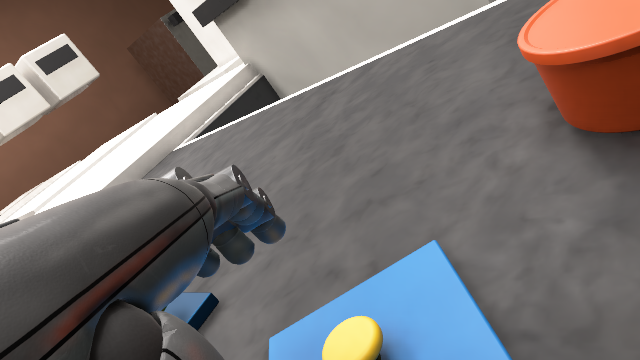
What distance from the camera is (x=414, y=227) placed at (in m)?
0.345

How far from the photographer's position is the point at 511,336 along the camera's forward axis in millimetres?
225

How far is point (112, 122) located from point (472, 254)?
6.013 metres

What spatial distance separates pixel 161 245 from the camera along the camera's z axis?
0.104m

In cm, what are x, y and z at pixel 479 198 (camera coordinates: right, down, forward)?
(11.3, 1.3, 32.7)

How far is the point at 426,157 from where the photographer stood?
1.382 feet

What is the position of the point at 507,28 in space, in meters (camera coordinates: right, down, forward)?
(0.228, -0.184, 0.564)

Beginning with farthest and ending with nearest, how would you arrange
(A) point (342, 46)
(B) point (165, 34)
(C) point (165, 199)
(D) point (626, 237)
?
1. (B) point (165, 34)
2. (A) point (342, 46)
3. (D) point (626, 237)
4. (C) point (165, 199)

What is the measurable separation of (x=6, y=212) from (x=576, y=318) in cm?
392.2

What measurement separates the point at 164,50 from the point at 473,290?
5.584 metres

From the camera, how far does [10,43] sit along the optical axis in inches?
197.60

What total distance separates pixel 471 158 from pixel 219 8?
4.289 feet

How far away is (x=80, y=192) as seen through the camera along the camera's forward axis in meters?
1.439

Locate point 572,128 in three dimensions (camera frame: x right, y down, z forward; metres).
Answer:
(0.179, -0.037, 0.329)

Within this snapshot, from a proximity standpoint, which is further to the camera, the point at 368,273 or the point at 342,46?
the point at 342,46

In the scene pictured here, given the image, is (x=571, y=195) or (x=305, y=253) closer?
(x=571, y=195)

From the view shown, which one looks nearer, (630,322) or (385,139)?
(630,322)

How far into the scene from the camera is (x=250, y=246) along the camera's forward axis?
24.5cm

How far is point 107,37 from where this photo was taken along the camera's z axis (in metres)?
5.782

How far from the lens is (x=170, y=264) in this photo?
0.344 feet

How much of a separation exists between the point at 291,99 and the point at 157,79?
17.203 feet

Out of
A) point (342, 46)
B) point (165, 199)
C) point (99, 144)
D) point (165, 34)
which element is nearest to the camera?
point (165, 199)

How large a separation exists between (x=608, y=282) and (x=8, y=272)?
23.8cm
